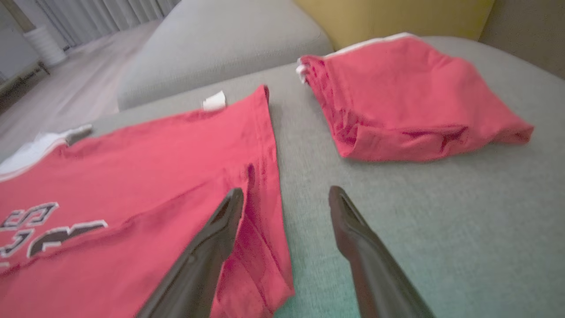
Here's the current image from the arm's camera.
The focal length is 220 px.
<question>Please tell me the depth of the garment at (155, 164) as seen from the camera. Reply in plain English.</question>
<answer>It's roughly 21.1 cm from the lens.</answer>
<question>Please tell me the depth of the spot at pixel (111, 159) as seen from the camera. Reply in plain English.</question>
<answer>It's roughly 22.9 cm from the lens.</answer>
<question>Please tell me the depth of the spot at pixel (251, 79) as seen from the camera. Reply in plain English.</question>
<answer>It's roughly 32.4 cm from the lens.</answer>
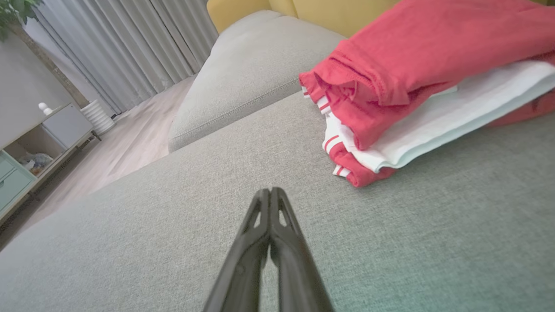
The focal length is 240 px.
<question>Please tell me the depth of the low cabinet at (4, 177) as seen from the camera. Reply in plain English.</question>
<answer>It's roughly 161.1 cm from the lens.</answer>
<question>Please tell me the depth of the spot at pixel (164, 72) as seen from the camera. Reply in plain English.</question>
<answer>It's roughly 343.0 cm from the lens.</answer>
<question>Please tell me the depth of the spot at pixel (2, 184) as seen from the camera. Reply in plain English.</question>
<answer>It's roughly 157.9 cm from the lens.</answer>
